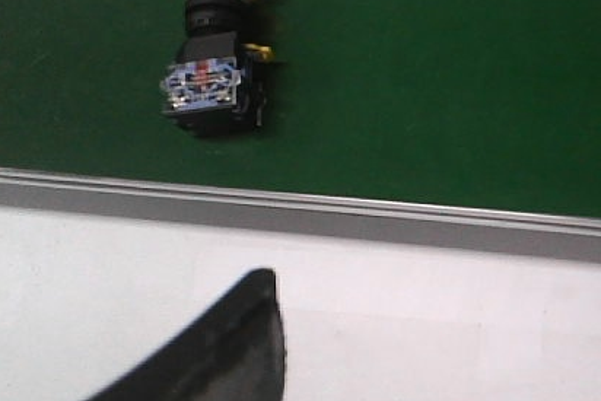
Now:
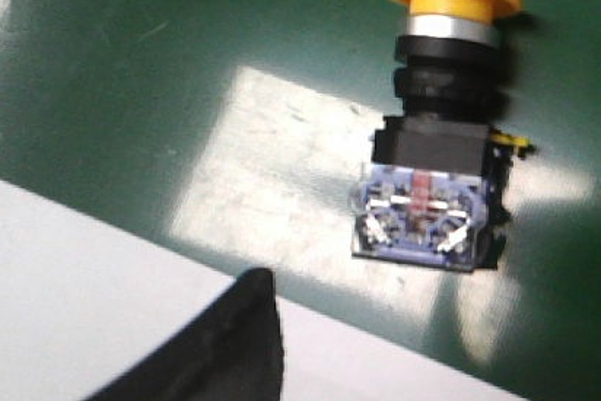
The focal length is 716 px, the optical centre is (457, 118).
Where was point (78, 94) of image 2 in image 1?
[101, 112]
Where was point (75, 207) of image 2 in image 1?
[106, 180]
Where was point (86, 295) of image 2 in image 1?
[104, 302]
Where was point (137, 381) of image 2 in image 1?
on the gripper
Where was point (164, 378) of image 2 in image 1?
on the gripper
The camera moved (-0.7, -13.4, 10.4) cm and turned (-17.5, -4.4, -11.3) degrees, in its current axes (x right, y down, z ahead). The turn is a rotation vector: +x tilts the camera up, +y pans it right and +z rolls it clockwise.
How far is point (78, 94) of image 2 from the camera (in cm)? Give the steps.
Same point in image 1: (101, 112)
Lens distortion: small
With the camera's turn undone = (101, 112) rotated by (17.5, 4.4, 11.3) degrees = (177, -177)
Disparity in y = -177 - 94 = -271 px
Pixels from centre = -177 - 118 = -295 px
Depth = (focal length * move down - pixels from centre * move ahead) / disparity = (716 * (-13.4) - (-295) * 10.4) / (-271) = (-9594.4 - (-3068)) / (-271) = -6526.4 / (-271) = 24.1 cm
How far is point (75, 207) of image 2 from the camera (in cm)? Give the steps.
Same point in image 1: (106, 180)
Lens distortion: small
With the camera's turn undone = (106, 180) rotated by (17.5, 4.4, 11.3) degrees = (177, -104)
Disparity in y = -104 - 207 = -311 px
Pixels from centre = -104 - 118 = -222 px
Depth = (focal length * move down - pixels from centre * move ahead) / disparity = (716 * (-13.4) - (-222) * 10.4) / (-311) = (-9594.4 - (-2308.8)) / (-311) = -7285.6 / (-311) = 23.4 cm
